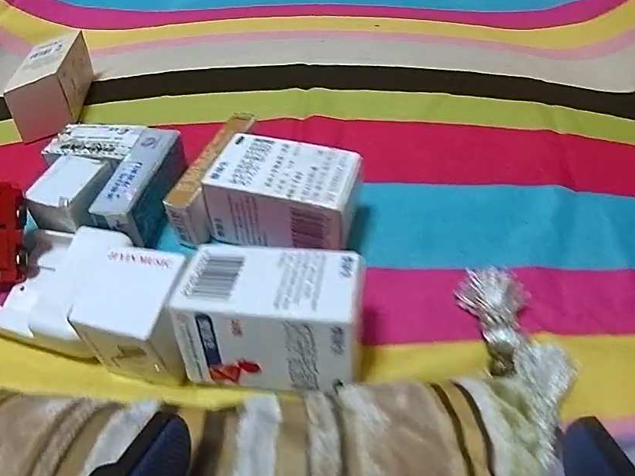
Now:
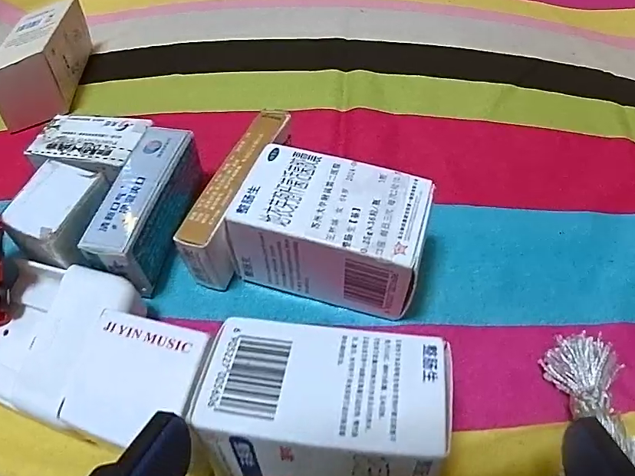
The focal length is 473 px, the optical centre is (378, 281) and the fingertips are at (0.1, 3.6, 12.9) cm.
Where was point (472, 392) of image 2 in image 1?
[395, 313]
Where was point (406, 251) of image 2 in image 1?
[334, 199]
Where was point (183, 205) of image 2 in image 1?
[171, 182]
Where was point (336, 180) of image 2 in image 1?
[285, 155]
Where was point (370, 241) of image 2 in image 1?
[307, 193]
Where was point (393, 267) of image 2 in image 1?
[324, 210]
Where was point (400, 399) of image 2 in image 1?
[322, 287]
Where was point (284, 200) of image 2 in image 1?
[245, 169]
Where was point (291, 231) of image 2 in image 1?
[250, 189]
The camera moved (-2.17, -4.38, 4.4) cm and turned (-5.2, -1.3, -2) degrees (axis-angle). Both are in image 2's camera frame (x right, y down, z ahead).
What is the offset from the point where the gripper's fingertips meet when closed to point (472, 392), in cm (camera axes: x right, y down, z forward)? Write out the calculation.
In image 1: (395, 313)
Lens distortion: small
Corrected for the turn = (395, 313) rotated by (5.2, 1.3, 2) degrees = (405, 271)
Parallax in y = 271 - 392 = -121 px
Pixels from centre = 271 - 281 = -10 px
Depth = (focal length × move down - pixels from centre × move ahead) / parallax = (473 × (-4.38) - (-10) × 4.4) / (-121) = (-2071.74 - (-44)) / (-121) = -2027.74 / (-121) = 16.8 cm
Right of the camera ≈ 3.5 cm
Down from the camera ≈ 4.1 cm
Offset = (right, down, depth) - fingertips = (3.5, 4.1, 16.8) - (0.1, 3.6, 12.9) = (3.4, 0.5, 3.9) cm
Would the fingertips close on that exact spot? no
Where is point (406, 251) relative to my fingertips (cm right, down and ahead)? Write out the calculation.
In image 1: (334, 199)
Lens distortion: small
Corrected for the turn = (334, 199) rotated by (5.2, 1.3, 2) degrees = (348, 153)
Parallax in y = 153 - 251 = -98 px
Pixels from centre = 153 - 281 = -128 px
Depth = (focal length × move down - pixels from centre × move ahead) / parallax = (473 × (-4.38) - (-128) × 4.4) / (-98) = (-2071.74 - (-563.2)) / (-98) = -1508.54 / (-98) = 15.4 cm
Right of the camera = (x - centre x) × depth / focal length = (406 - 378) × 15.4 / 473 = 0.9 cm
Down from the camera = (y - centre y) × depth / focal length = (251 - 281) × 15.4 / 473 = -1.0 cm
Offset = (right, down, depth) - fingertips = (0.9, -1.0, 15.4) - (0.1, 3.6, 12.9) = (0.8, -4.6, 2.5) cm
Would the fingertips close on that exact spot? no
